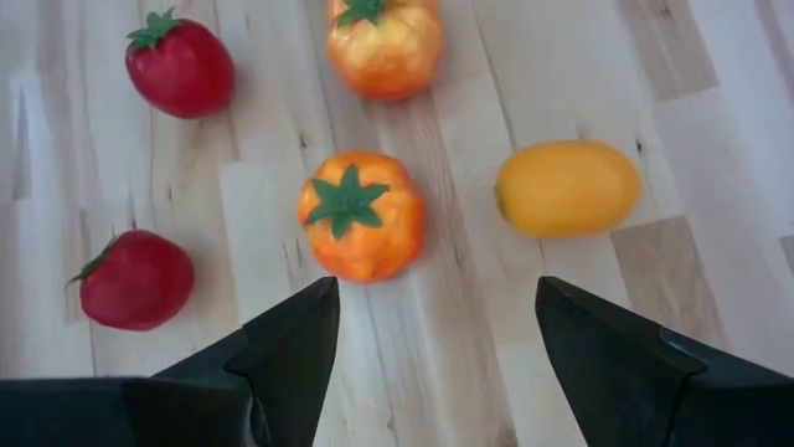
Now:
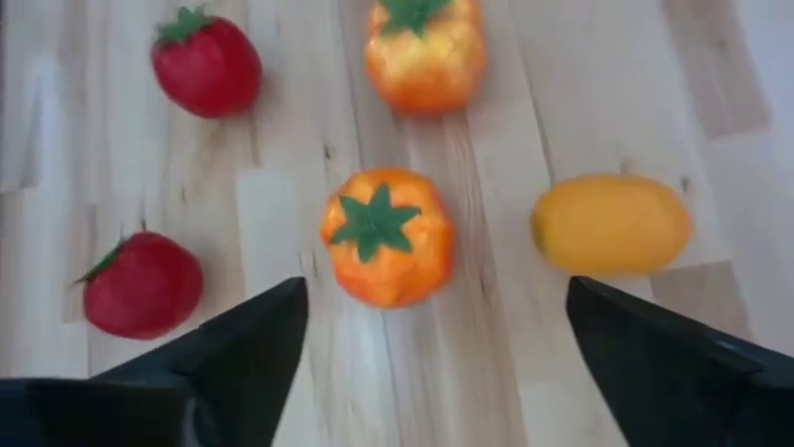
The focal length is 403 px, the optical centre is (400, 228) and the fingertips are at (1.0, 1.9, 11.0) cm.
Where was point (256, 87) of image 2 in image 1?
[230, 85]
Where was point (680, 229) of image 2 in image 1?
[631, 188]
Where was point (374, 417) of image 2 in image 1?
[363, 391]
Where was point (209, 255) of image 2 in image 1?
[198, 249]
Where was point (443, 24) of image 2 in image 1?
[398, 10]
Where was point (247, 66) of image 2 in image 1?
[219, 65]
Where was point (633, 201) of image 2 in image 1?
[584, 164]
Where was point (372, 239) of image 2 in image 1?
[345, 218]
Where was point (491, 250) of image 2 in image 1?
[463, 222]
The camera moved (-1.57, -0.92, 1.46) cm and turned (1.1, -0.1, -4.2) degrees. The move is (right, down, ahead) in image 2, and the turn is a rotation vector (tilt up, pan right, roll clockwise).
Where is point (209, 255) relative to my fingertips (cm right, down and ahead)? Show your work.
Same point in image 1: (198, 249)
Lens distortion: small
Without the rotation = (198, 249) rotated by (-1.1, 0.1, 4.2) degrees = (197, 242)
Disparity in y = 242 - 255 = -13 px
Pixels from centre = 242 - 228 = 14 px
Depth = (focal length × move down - pixels from centre × move ahead) / disparity = (403 × (-0.92) - 14 × 1.46) / (-13) = (-370.76 - 20.44) / (-13) = -391.2 / (-13) = 30.1 cm
Right of the camera = (x - centre x) × depth / focal length = (209 - 400) × 30.1 / 403 = -14.3 cm
Down from the camera = (y - centre y) × depth / focal length = (255 - 228) × 30.1 / 403 = 2.0 cm
From the fingertips = (right, down, depth) - fingertips = (-14.3, 2.0, 30.1) - (1.0, 1.9, 11.0) = (-15.3, 0.1, 19.1) cm
Would closing now pinch that exact spot? no
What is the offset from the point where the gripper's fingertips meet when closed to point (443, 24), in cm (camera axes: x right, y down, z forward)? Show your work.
Same point in image 1: (398, 10)
Lens distortion: small
Without the rotation = (398, 10) rotated by (-1.1, 0.1, 4.2) degrees = (414, 20)
Disparity in x = 414 - 443 = -29 px
Pixels from centre = 414 - 400 = 14 px
Depth = (focal length × move right - pixels from centre × move ahead) / disparity = (403 × (-1.57) - 14 × 1.46) / (-29) = (-632.71 - 20.44) / (-29) = -653.15 / (-29) = 22.5 cm
Right of the camera = (x - centre x) × depth / focal length = (443 - 400) × 22.5 / 403 = 2.4 cm
Down from the camera = (y - centre y) × depth / focal length = (24 - 228) × 22.5 / 403 = -11.4 cm
From the fingertips = (right, down, depth) - fingertips = (2.4, -11.4, 22.5) - (1.0, 1.9, 11.0) = (1.4, -13.3, 11.5) cm
Would closing now pinch that exact spot? no
